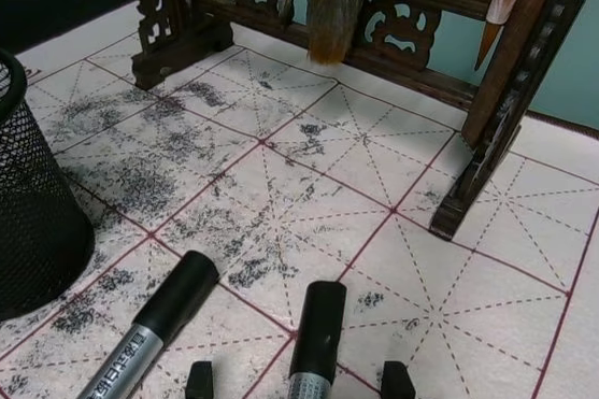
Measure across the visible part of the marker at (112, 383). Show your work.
Actual span ≈ 1.6 cm
Edge pixels: (97, 372), (128, 396)
Apparent span = √((128 − 97)² + (396 − 372)²) = 39 px
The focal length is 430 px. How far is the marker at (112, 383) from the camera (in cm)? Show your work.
Distance from the camera = focal length × actual span ÷ apparent span = 430 × 1.6 ÷ 39 = 17.6 cm
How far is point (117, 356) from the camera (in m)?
0.177
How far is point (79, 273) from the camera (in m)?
0.221
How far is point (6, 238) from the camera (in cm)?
17.7
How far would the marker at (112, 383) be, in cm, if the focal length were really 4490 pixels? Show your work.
Distance from the camera = focal length × actual span ÷ apparent span = 4490 × 1.6 ÷ 39 = 184.2 cm
